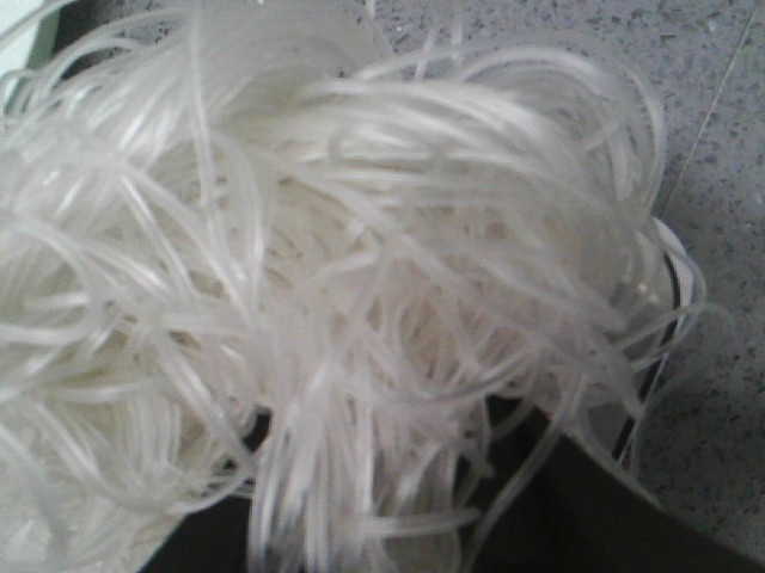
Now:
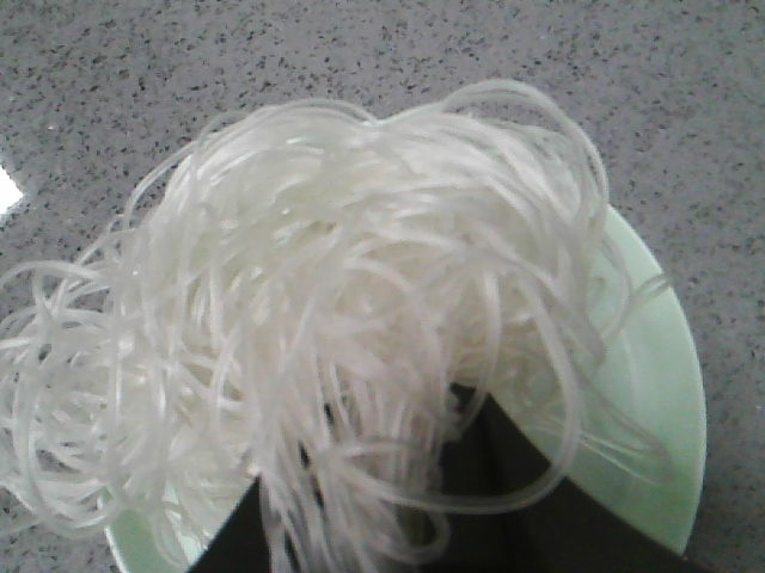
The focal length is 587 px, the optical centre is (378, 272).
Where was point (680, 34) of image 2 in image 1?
out of view
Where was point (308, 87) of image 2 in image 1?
out of view
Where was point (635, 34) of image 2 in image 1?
out of view
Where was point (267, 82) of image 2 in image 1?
out of view
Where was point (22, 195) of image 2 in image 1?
out of view
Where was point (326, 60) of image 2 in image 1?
out of view
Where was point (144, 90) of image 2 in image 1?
out of view
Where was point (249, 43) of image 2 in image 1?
out of view
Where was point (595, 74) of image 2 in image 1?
out of view
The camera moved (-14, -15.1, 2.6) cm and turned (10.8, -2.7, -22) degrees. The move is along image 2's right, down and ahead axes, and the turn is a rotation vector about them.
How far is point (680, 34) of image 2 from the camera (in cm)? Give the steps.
Same point in image 1: out of view, so can't triangulate
Estimated depth ≈ 23.9 cm
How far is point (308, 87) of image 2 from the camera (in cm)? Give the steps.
Same point in image 1: out of view, so can't triangulate
Estimated depth ≈ 23.5 cm
